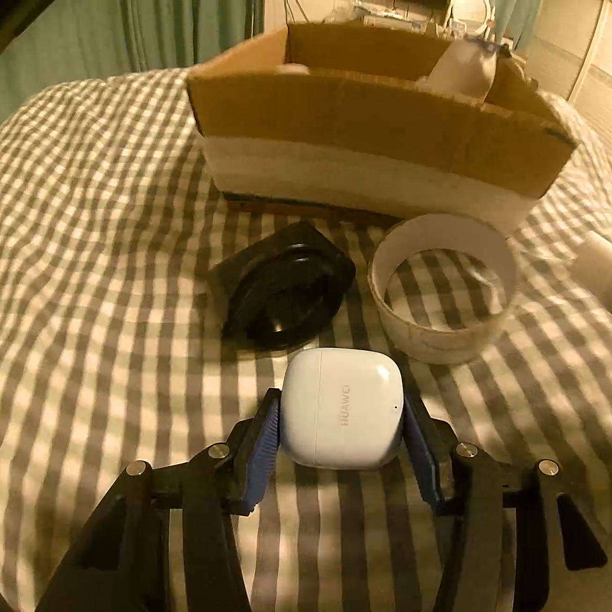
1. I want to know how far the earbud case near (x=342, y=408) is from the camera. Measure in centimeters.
9.8
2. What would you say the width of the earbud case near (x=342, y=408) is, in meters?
0.044
